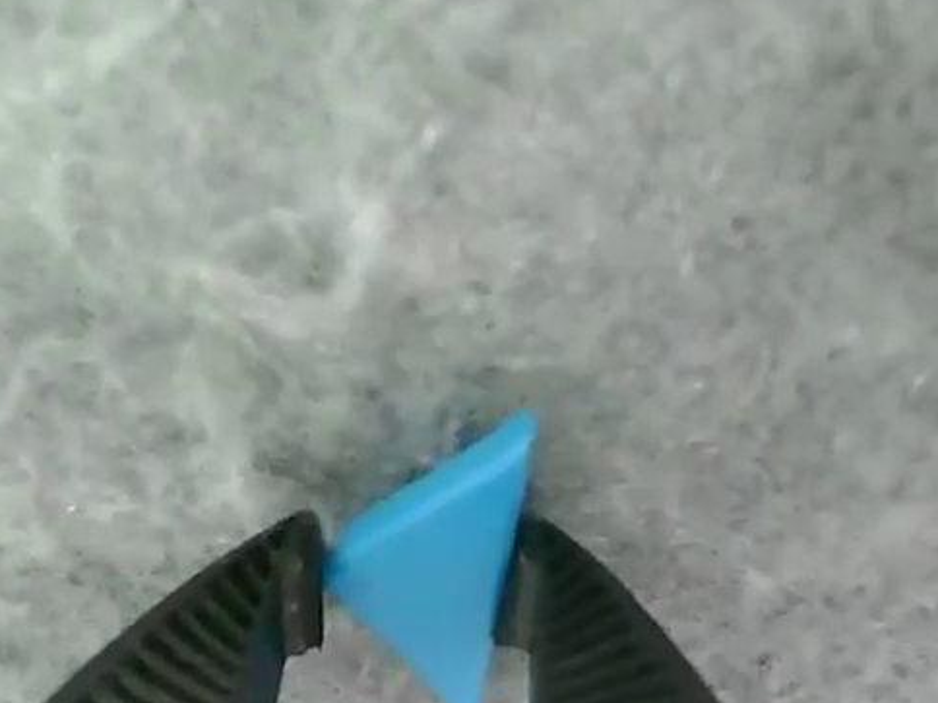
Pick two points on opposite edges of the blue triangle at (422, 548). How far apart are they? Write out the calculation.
Actual size ≈ 2.2 cm
Opposite edges: (342, 532), (509, 567)
Size in pixels = √((509 - 342)² + (567 - 532)²) = 171 px
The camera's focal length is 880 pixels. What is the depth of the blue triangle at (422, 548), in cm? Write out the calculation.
Depth = focal length × actual size / size in pixels = 880 × 2.2 / 171 = 11.3 cm
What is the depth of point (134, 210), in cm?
10.1
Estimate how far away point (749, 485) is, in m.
0.116
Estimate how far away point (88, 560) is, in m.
0.123
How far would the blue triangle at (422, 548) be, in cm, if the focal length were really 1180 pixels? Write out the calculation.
Depth = focal length × actual size / size in pixels = 1180 × 2.2 / 171 = 15.2 cm
